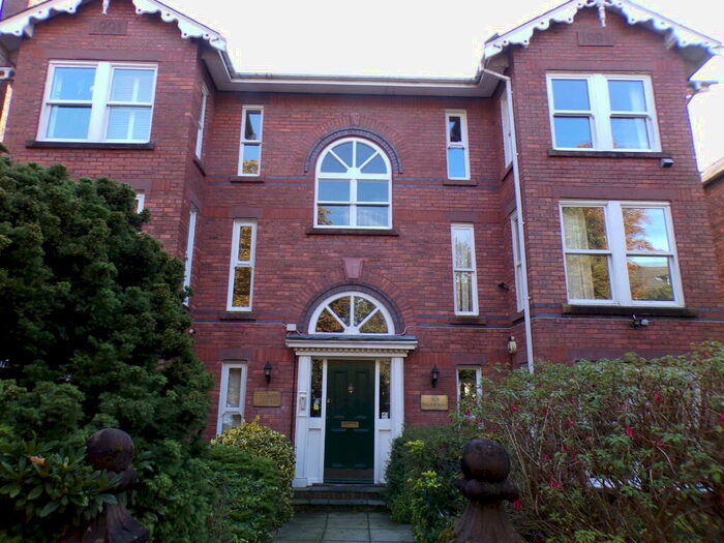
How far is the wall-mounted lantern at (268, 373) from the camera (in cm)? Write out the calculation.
Edge pixels: (268, 362), (268, 384)
True size ≈ 38.7 cm
Size in the image = 384 − 362 = 22 px
Focal length ≈ 500 px
Depth = focal length × true size ÷ size in the image = 500 × 38.7 ÷ 22 = 879.5 cm
